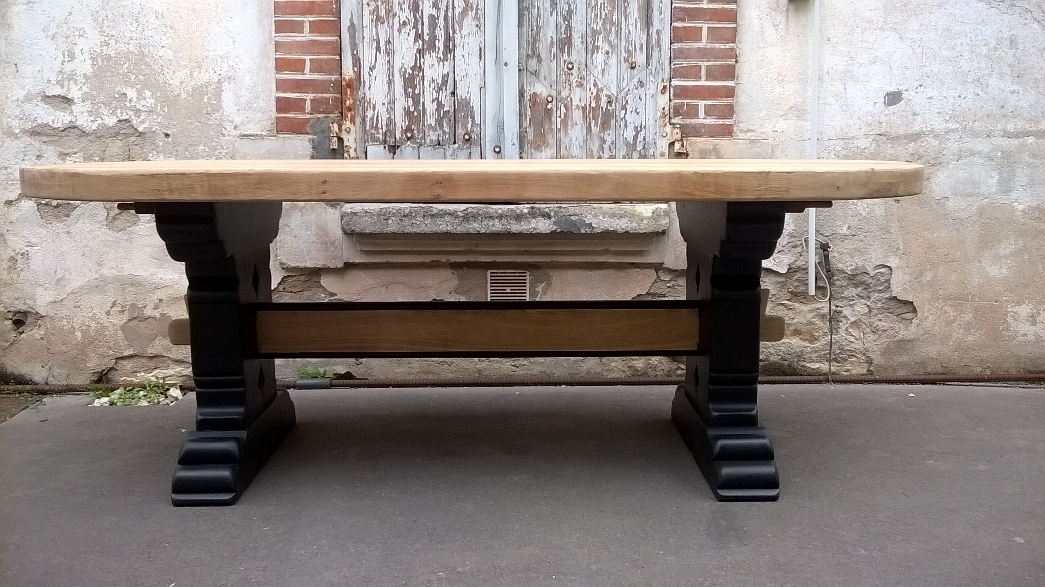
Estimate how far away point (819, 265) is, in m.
3.087
